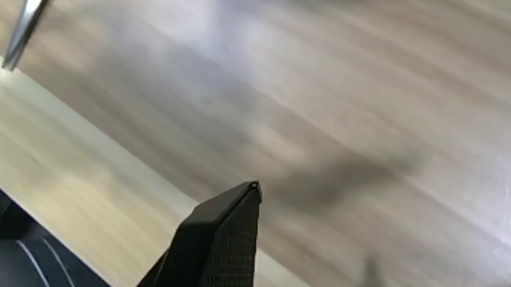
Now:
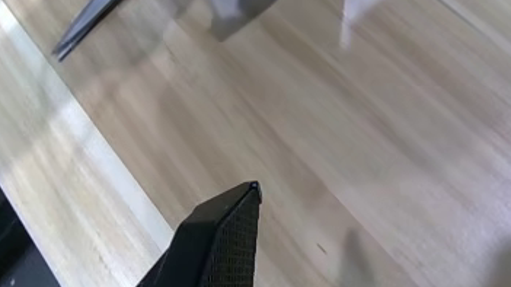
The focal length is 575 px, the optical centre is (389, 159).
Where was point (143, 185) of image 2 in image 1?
[72, 102]
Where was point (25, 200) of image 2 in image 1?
out of view
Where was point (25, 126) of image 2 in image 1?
out of view
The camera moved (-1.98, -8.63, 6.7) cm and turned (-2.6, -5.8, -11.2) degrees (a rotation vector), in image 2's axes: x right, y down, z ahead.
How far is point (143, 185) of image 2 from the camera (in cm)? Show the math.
Same point in image 1: (72, 102)
Lens distortion: small
Corrected for the turn = (72, 102) rotated by (2.6, 5.8, 11.2) degrees = (160, 26)
Parallax in y = 26 − 185 = -159 px
Pixels from centre = 26 − 159 = -133 px
Depth = (focal length × move down − pixels from centre × move ahead) / parallax = (575 × (-8.63) − (-133) × 6.7) / (-159) = (-4962.25 − (-891.1)) / (-159) = -4071.15 / (-159) = 25.6 cm
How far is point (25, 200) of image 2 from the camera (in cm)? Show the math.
Same point in image 1: out of view, so can't triangulate
Depth by eye ≈ 27.3 cm
